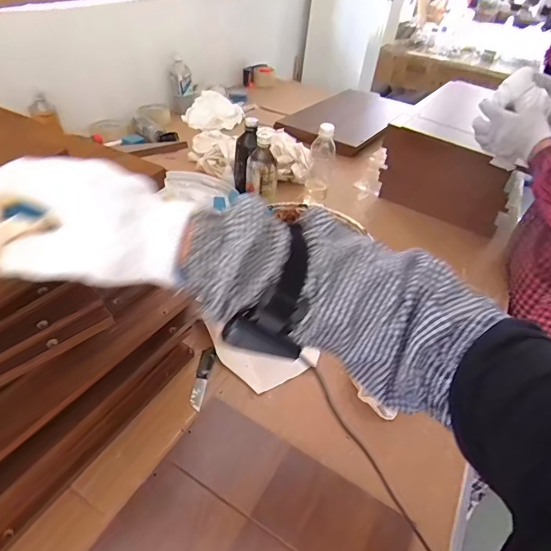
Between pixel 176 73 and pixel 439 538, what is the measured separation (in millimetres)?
1521

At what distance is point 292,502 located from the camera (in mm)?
464

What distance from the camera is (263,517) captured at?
0.45 metres

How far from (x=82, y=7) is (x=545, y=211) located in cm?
137.9

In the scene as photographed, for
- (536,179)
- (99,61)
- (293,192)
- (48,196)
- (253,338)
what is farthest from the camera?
(99,61)

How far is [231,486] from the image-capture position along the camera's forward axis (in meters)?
0.47

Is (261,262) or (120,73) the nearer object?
(261,262)

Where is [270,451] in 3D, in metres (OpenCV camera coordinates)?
(-0.007, 0.223, 0.496)

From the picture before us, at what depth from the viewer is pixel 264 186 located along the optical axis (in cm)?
90.0

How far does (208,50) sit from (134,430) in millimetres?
1577

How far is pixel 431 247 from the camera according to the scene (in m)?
1.08

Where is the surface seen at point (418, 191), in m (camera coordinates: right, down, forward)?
(0.372, -0.218, 1.019)

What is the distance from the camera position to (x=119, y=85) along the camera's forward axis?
1360 mm

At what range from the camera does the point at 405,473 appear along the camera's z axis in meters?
0.52

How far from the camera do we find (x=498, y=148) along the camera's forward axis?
2.619 ft

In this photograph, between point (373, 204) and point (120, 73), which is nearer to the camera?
point (373, 204)

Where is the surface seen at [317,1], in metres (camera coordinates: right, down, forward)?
(0.225, -1.483, 2.119)

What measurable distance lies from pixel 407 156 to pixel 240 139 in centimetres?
41.4

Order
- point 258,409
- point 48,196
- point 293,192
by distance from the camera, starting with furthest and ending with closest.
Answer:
point 293,192, point 258,409, point 48,196

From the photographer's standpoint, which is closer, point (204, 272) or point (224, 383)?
point (204, 272)

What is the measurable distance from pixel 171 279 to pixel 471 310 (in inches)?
8.70

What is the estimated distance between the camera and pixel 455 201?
3.195ft
